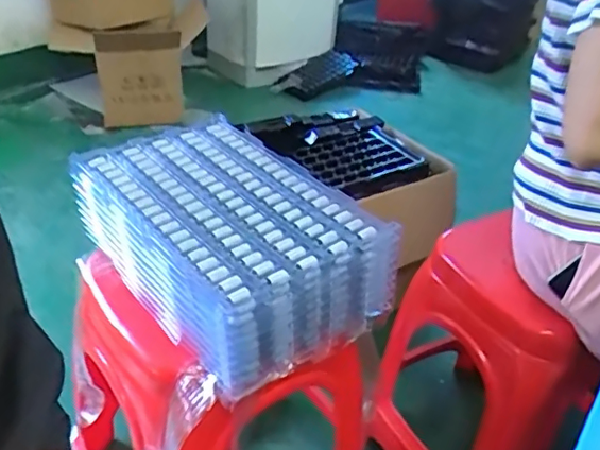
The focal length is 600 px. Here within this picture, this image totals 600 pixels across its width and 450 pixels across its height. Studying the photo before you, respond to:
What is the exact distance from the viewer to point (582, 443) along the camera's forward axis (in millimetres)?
288

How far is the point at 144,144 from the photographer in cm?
84.8

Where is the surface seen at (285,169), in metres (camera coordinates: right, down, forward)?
(-0.019, -0.073, 0.790)

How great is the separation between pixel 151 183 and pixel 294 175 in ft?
0.601

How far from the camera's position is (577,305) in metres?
0.721

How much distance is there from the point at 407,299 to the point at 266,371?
1.312 feet

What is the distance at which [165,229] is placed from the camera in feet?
2.228

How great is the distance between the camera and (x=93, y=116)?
91.27 inches

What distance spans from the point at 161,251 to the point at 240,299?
0.415ft

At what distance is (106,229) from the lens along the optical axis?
767 millimetres

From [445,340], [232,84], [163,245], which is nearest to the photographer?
[163,245]

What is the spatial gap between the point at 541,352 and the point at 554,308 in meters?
0.079

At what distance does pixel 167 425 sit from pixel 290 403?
531 millimetres

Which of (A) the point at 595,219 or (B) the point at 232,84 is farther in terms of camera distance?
(B) the point at 232,84

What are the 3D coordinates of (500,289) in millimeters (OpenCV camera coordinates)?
(281, 90, 847)

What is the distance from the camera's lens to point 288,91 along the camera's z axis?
2610 millimetres

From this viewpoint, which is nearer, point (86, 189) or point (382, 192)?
point (86, 189)

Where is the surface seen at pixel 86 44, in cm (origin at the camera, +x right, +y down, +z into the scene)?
(-77.9, -66.0, 220.5)

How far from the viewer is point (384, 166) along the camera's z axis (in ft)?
4.318

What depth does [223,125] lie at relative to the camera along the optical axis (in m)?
0.904

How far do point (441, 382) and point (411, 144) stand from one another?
20.77 inches

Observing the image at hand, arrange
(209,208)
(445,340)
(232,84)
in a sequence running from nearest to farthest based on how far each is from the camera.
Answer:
(209,208) → (445,340) → (232,84)

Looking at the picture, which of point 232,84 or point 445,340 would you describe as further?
point 232,84
